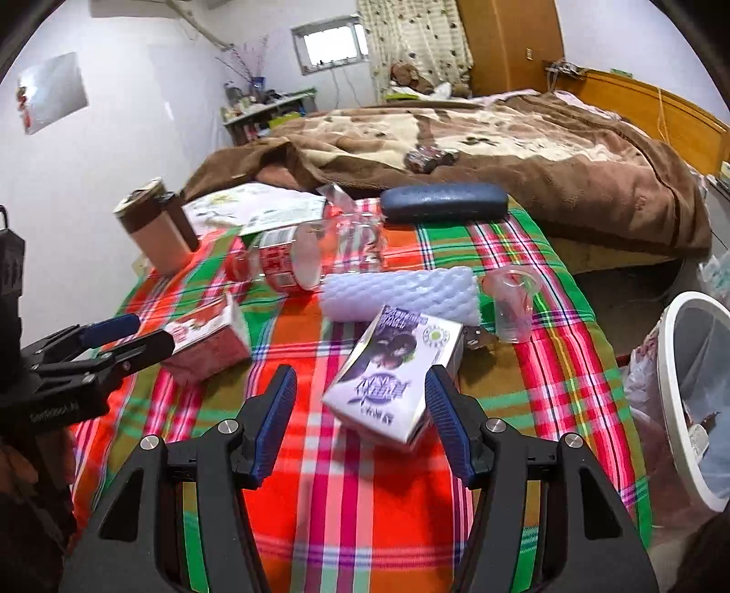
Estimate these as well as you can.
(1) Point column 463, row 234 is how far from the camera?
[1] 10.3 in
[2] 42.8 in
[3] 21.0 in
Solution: [1]
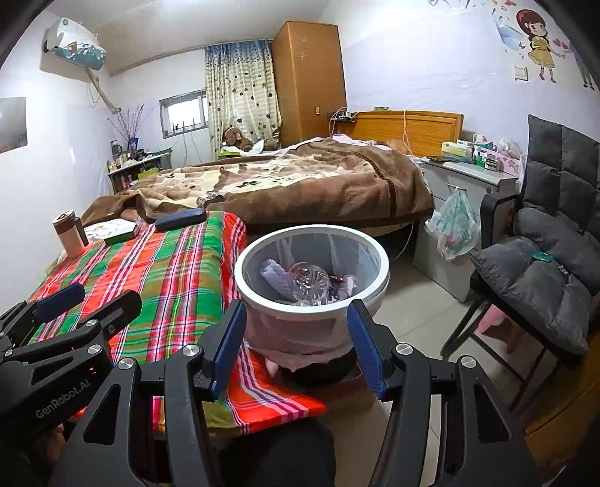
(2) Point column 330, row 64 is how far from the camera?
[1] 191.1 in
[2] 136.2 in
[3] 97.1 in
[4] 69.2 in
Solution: [4]
